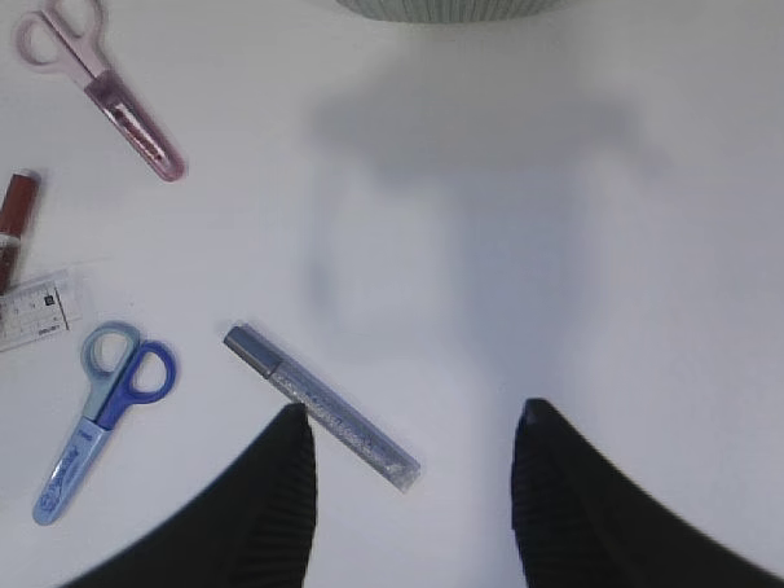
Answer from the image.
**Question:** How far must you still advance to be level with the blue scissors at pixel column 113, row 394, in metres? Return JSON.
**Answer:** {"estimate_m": 0.206}

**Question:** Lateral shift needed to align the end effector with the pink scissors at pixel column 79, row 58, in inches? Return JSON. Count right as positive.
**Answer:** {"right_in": -7.0}

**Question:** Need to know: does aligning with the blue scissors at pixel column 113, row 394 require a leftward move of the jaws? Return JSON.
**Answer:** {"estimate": true}

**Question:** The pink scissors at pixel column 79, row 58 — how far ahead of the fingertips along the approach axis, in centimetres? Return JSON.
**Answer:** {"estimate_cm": 28.0}

